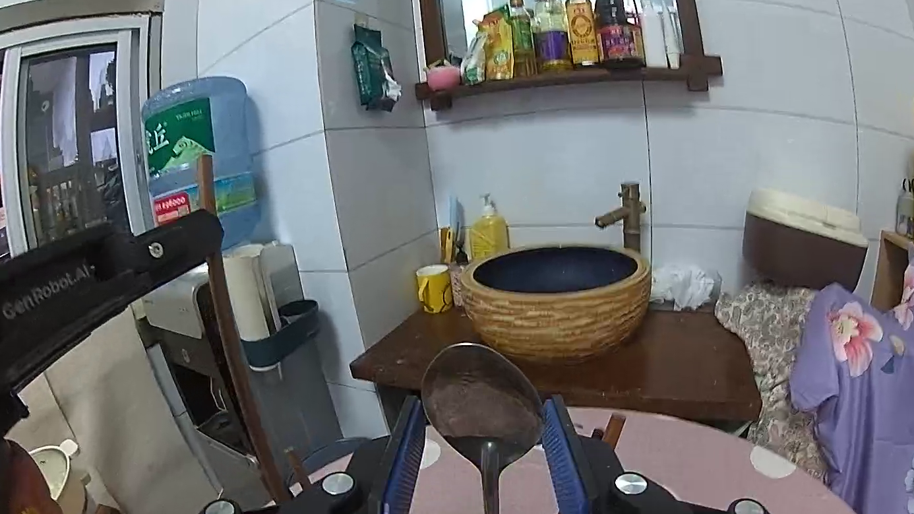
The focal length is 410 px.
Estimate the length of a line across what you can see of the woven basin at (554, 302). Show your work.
Actual size ≈ 33.3 cm
Edges: (464, 303), (647, 303)
Size in the image = 647 - 464 = 183 px
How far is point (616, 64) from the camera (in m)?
0.716
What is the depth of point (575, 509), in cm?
7.8
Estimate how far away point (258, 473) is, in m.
0.757
